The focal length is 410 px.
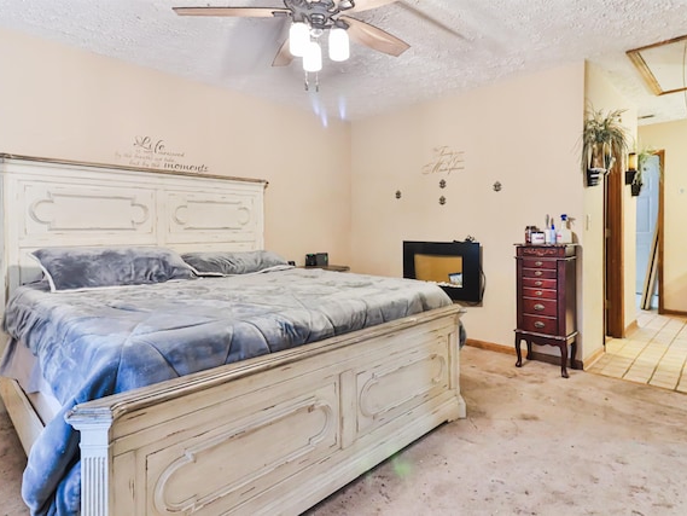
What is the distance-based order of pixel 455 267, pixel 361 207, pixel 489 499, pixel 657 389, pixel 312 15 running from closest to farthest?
pixel 489 499, pixel 312 15, pixel 657 389, pixel 455 267, pixel 361 207

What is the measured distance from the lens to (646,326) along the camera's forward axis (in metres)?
4.70

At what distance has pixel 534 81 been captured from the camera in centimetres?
351

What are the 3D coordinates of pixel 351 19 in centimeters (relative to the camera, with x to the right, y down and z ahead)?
(4, -119, 208)

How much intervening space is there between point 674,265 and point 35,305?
659 centimetres

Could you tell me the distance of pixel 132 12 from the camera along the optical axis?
8.37 ft

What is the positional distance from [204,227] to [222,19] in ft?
5.36

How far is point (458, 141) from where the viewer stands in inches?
160

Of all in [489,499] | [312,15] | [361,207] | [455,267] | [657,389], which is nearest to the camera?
[489,499]

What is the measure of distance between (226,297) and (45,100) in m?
2.12

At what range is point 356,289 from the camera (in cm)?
227

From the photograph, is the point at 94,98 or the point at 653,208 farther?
the point at 653,208

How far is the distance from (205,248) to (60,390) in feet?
7.62

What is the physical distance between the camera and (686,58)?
3190mm

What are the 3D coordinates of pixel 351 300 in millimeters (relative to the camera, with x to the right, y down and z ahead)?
(40, 200, 1959)

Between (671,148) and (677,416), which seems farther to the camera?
(671,148)

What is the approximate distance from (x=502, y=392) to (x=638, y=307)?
420 centimetres

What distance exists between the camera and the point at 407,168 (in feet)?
14.9

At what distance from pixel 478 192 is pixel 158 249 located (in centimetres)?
283

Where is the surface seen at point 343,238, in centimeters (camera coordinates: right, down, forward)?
(0, -24, 508)

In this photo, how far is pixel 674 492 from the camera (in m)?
1.72

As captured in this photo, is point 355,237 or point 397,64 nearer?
point 397,64

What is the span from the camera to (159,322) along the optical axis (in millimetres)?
1458
